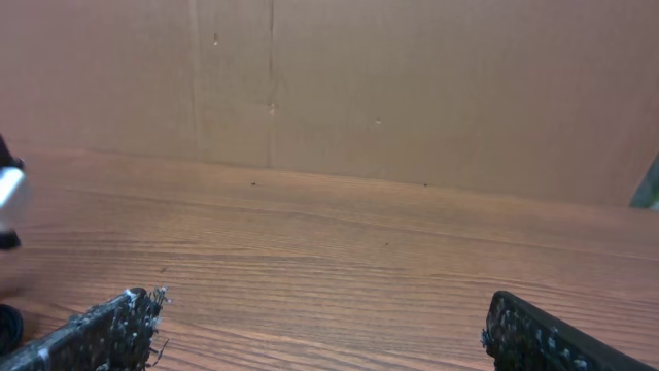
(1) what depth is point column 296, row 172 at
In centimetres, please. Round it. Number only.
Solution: 63
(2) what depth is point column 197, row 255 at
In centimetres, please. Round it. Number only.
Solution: 40
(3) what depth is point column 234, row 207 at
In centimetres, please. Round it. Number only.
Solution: 50
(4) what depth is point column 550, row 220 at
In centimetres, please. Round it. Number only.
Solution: 53
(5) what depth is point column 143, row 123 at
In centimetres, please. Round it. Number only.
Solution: 64
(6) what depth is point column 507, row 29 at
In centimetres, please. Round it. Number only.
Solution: 51
